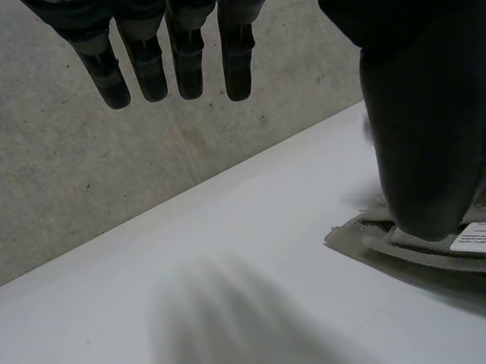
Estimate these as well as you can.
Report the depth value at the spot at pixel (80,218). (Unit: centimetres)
approximately 59.1 centimetres
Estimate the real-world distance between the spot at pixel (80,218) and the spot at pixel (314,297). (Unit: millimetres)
approximately 533 millimetres
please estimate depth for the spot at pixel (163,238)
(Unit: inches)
approximately 17.2 inches
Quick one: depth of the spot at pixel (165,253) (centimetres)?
approximately 37.6 centimetres
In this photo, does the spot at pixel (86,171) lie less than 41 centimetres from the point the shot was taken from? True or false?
false
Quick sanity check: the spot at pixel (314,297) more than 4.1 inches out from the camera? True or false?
true
